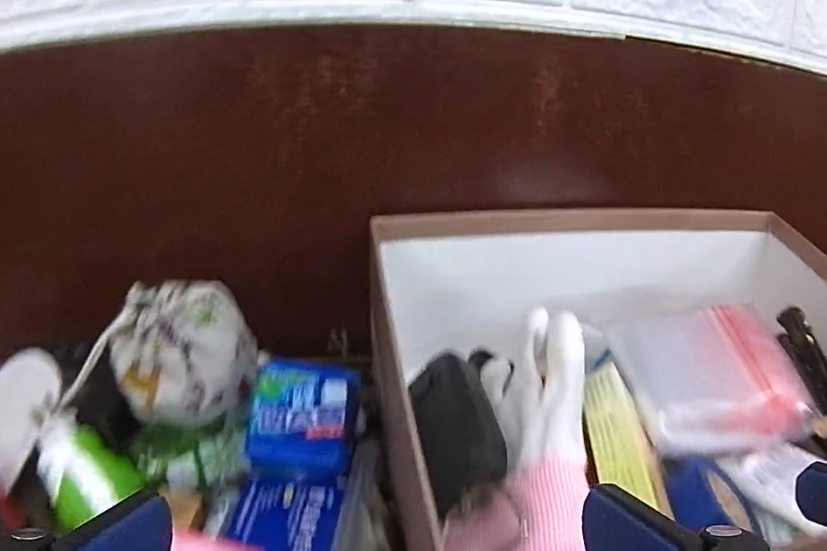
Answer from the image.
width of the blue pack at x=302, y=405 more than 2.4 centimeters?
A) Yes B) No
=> A)
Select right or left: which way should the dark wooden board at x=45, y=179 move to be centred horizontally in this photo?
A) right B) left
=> A)
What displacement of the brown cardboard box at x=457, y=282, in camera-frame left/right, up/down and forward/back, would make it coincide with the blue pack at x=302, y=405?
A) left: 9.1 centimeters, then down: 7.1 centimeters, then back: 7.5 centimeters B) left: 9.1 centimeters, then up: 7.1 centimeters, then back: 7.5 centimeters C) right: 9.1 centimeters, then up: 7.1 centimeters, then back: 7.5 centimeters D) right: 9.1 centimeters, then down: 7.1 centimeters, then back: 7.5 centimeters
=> A)
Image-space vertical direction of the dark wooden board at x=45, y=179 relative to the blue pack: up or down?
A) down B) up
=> B)
